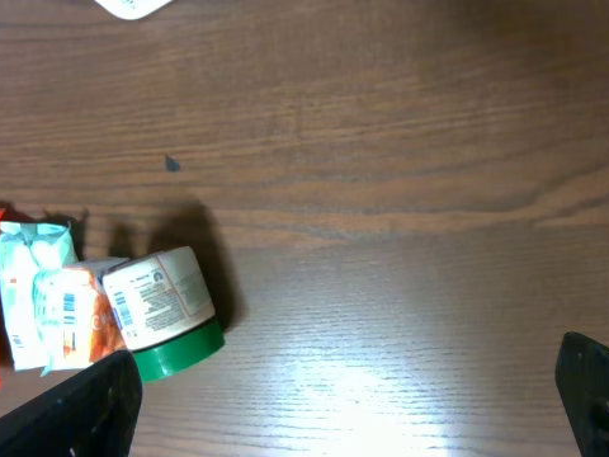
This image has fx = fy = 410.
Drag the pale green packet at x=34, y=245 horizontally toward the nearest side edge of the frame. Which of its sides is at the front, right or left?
Left
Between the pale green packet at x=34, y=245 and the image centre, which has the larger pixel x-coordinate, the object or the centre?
The centre
